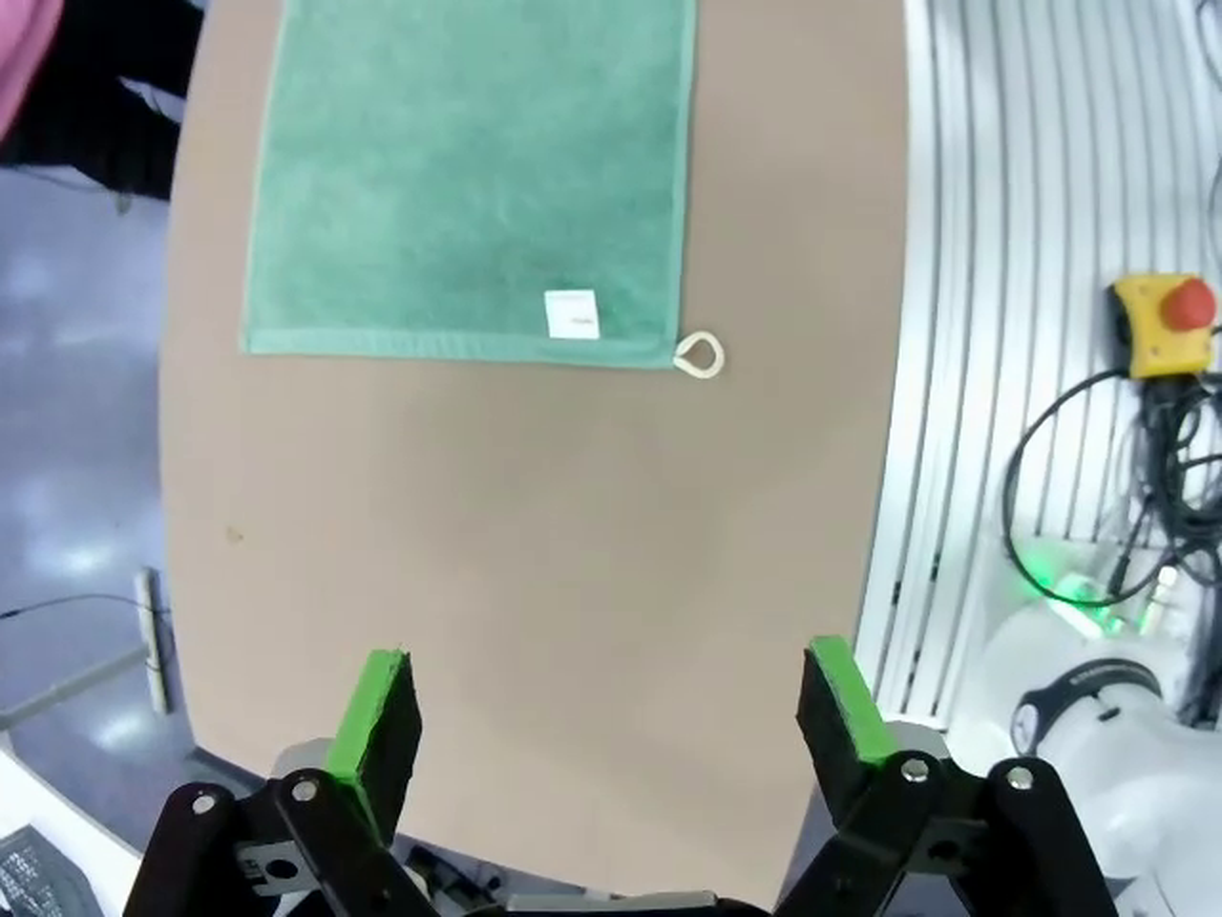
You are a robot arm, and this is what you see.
### I'd like to know the width of the tag. In millimeters, please.
33

### How far into the scene is the red button, counting from the camera in millimeters?
362

### Estimate the camera's range to the towel. In millimeters, please.
434

### Could you estimate how far the tag is from the camera in millimeters?
437

### What's the length of the vector from the towel @ (476, 163) to the red button @ (1194, 302) in millimeters?
526

